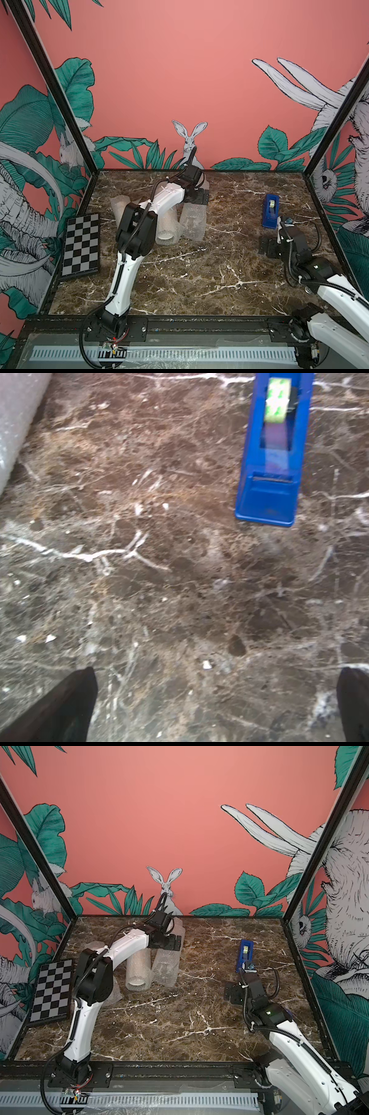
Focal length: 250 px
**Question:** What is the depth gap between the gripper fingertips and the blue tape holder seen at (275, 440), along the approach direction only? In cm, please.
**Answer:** 18.2 cm

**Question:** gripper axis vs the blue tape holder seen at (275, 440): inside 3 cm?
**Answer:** No

